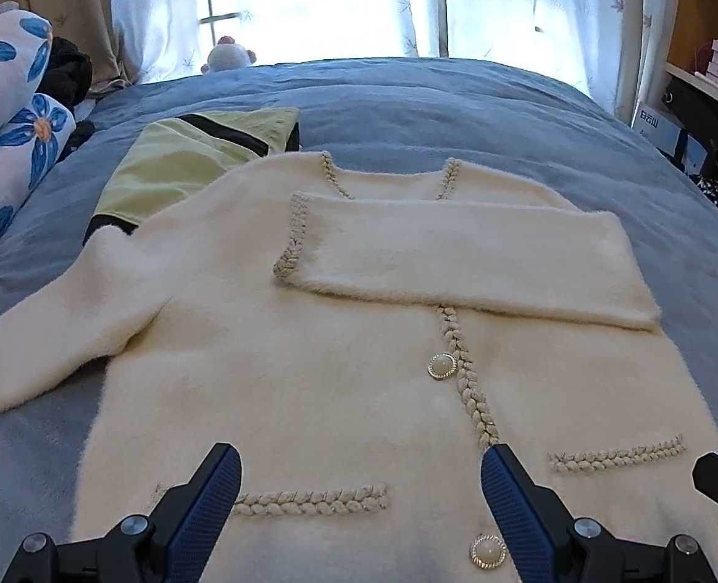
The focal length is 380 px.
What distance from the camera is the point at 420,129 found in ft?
1.970

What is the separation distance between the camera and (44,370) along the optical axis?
0.839 ft

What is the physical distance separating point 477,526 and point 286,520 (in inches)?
4.41

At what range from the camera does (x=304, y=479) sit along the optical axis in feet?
0.672

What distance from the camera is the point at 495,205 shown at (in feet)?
1.387

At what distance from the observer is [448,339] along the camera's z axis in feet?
0.937

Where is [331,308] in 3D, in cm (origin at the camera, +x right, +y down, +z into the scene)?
(-2.3, 1.4, 31.1)

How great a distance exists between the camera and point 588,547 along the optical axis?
0.056 meters

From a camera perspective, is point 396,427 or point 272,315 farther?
point 272,315

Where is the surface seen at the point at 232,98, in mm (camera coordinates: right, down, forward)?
(-282, -452, 757)

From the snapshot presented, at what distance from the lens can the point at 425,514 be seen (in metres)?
0.188

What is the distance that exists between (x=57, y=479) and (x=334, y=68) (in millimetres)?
1075

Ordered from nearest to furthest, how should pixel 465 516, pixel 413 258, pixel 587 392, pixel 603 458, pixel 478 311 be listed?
pixel 465 516 → pixel 603 458 → pixel 587 392 → pixel 478 311 → pixel 413 258

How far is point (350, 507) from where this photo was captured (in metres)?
0.192

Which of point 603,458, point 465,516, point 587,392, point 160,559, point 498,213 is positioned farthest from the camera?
point 498,213

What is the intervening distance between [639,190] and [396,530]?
689 mm

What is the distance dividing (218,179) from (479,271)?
317 mm

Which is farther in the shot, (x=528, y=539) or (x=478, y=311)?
(x=478, y=311)

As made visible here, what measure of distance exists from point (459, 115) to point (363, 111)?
17.9 cm

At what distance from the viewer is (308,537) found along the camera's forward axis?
17.8cm

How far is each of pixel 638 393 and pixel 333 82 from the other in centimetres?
85.9

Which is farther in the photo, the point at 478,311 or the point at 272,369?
the point at 478,311

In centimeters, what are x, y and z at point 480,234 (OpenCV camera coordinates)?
(12.3, -6.2, 37.5)
